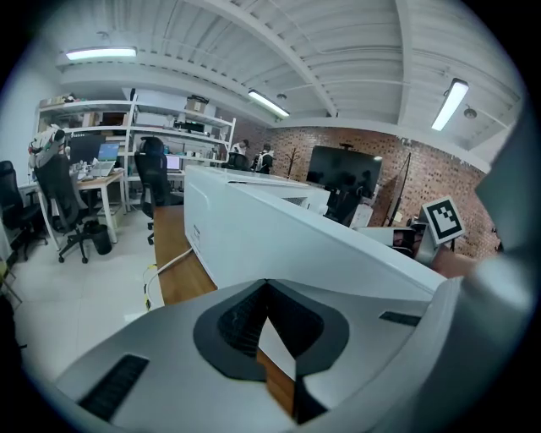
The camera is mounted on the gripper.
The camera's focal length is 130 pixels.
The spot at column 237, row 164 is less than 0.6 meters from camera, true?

No.

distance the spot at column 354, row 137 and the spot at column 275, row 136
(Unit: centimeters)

~237.1 centimeters.

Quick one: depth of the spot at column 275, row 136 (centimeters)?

~376.1 centimeters.

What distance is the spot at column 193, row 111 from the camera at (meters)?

~1.751 meters.

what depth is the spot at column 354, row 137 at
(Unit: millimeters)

~2287 millimeters.

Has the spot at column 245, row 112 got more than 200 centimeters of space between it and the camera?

Yes.

